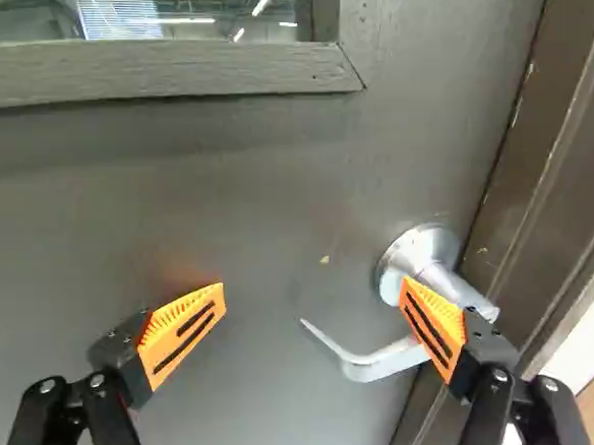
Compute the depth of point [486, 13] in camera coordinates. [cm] Maybe 14.4 cm.
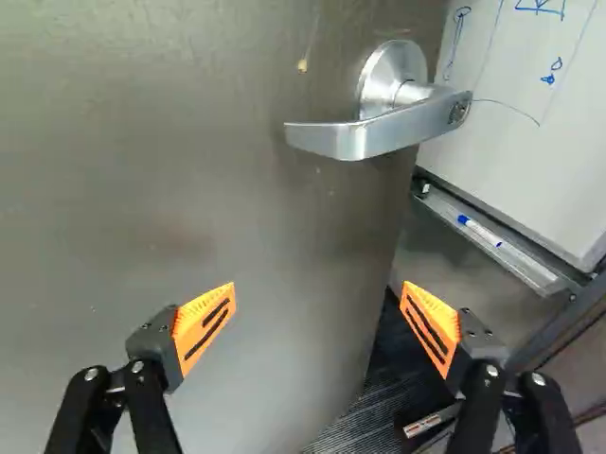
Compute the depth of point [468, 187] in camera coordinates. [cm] Maybe 60.1 cm.
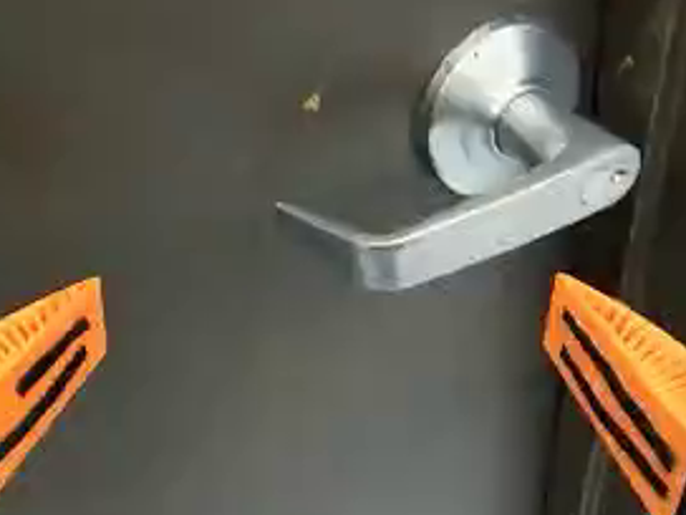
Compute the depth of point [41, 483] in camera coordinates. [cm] Maybe 28.7 cm.
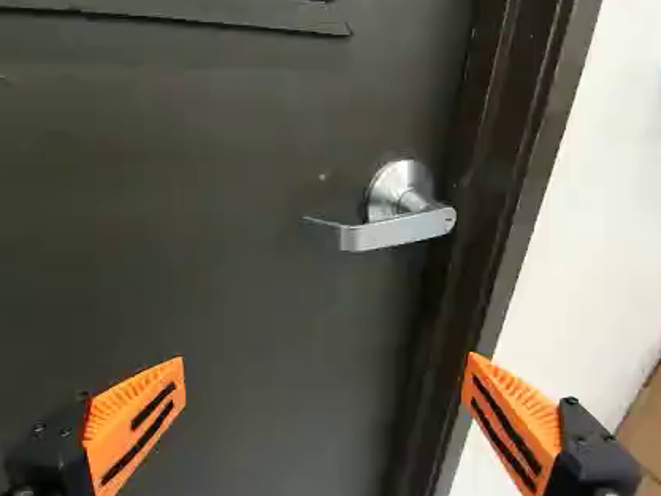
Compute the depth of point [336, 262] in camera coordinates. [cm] Maybe 40.3 cm.
